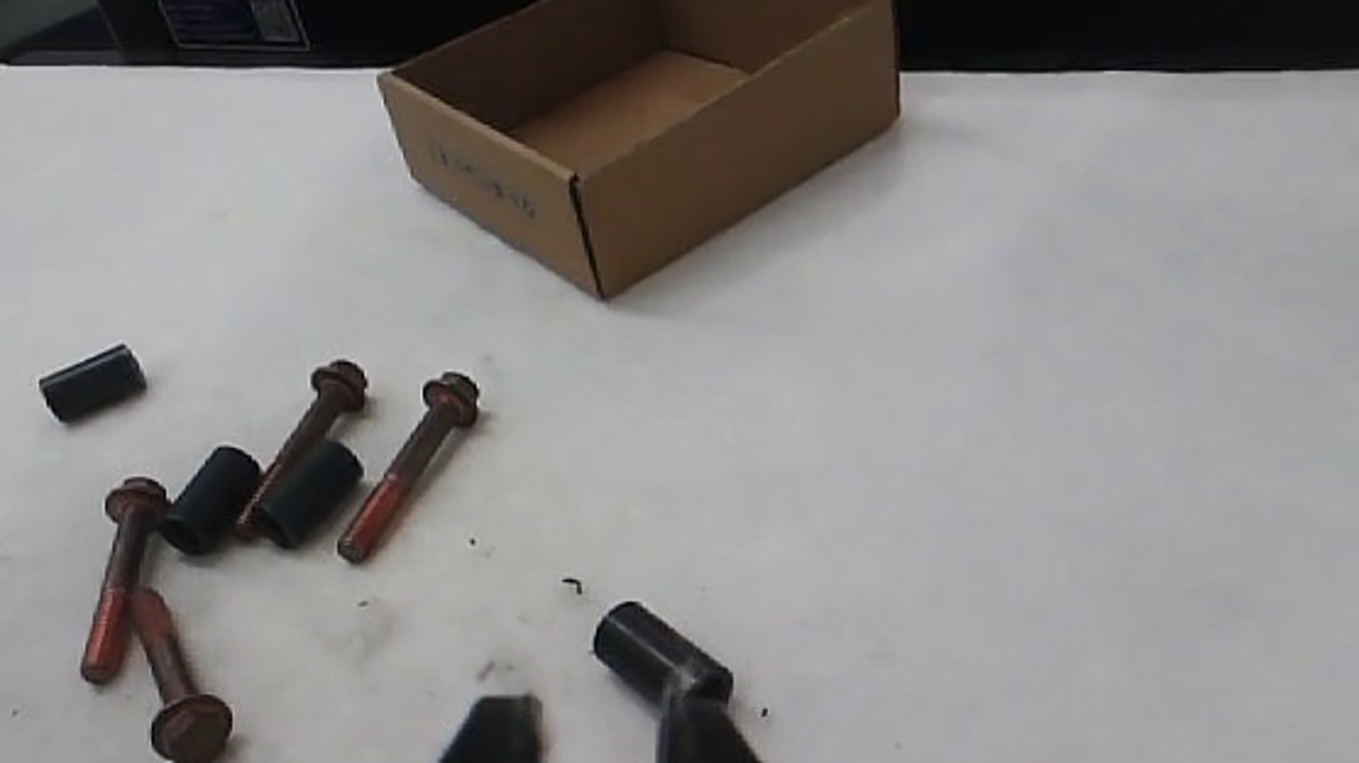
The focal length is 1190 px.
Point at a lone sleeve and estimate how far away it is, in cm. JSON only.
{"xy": [663, 654], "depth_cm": 28.7}
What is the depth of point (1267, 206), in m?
0.383
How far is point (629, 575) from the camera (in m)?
0.329
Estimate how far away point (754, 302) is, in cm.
41.2
